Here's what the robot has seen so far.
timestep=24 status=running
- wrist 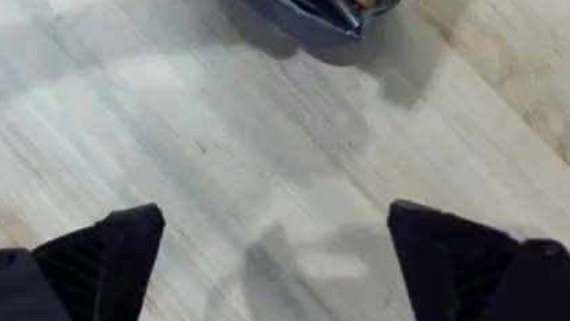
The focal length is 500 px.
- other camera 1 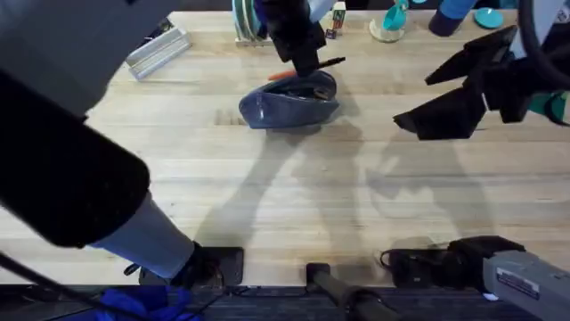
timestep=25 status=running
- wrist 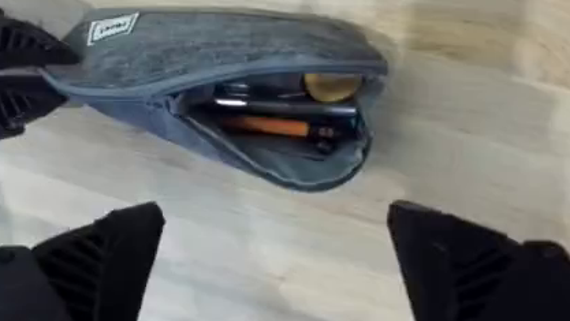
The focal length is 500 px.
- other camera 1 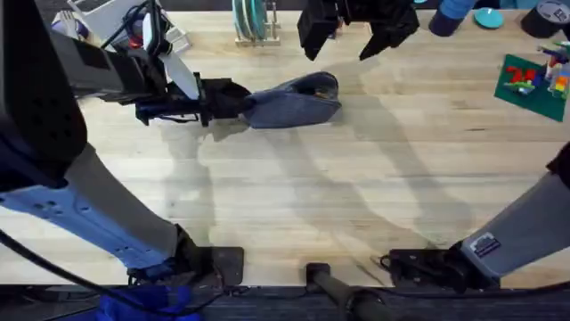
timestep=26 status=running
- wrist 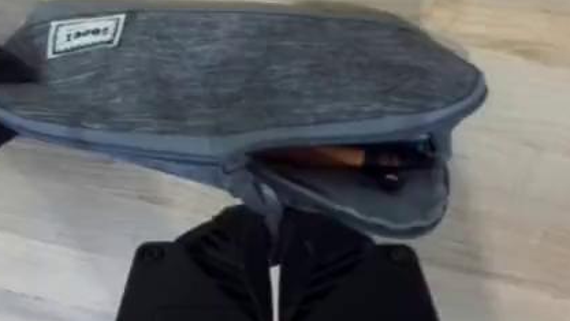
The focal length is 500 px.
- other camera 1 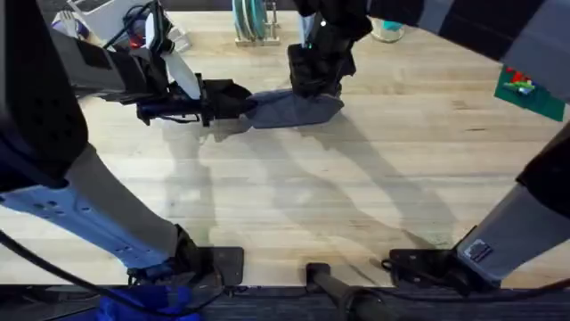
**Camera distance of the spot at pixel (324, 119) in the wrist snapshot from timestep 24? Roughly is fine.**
about 43 cm

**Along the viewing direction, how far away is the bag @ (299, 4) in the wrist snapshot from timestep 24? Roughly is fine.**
about 40 cm

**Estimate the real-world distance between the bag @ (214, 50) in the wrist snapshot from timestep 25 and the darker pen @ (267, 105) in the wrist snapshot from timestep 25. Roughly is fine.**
about 6 cm

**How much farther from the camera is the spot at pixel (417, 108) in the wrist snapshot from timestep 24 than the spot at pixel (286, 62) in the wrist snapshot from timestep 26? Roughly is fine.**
19 cm

